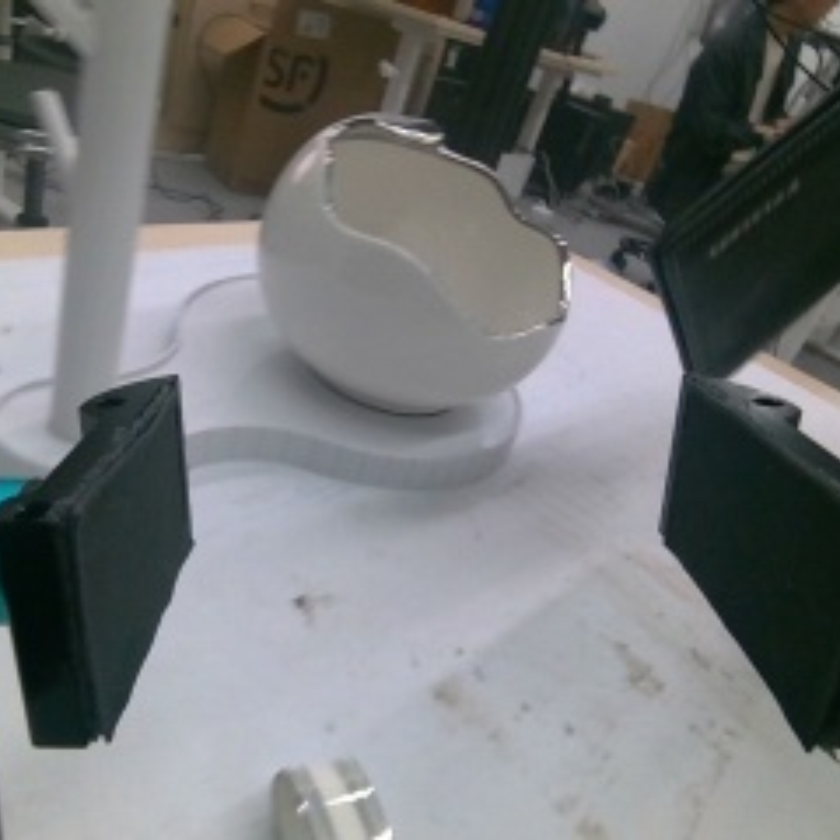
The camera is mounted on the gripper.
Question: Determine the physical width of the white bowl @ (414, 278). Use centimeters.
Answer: Maybe 12.4 cm.

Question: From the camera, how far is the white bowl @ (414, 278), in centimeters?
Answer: Maybe 26.6 cm.

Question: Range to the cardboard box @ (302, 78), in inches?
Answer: I'd say 97.4 in.

